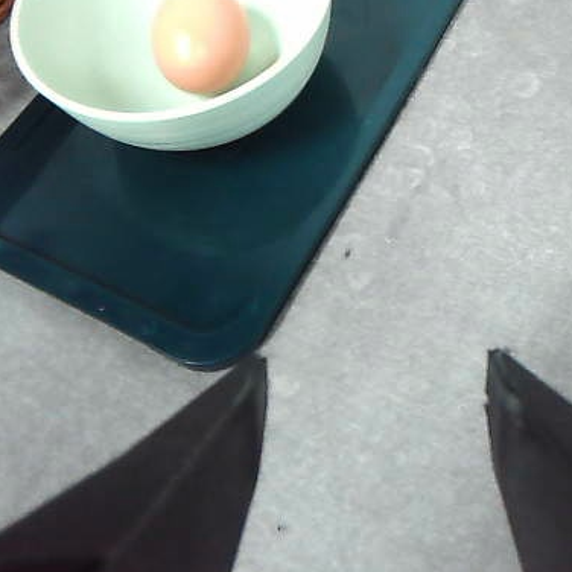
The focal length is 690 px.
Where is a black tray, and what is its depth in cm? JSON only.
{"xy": [186, 250], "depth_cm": 29.2}
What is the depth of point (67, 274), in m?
0.29
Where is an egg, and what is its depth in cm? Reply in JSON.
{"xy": [200, 29], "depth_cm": 29.9}
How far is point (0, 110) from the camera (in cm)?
34.3
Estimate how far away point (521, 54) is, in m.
0.33
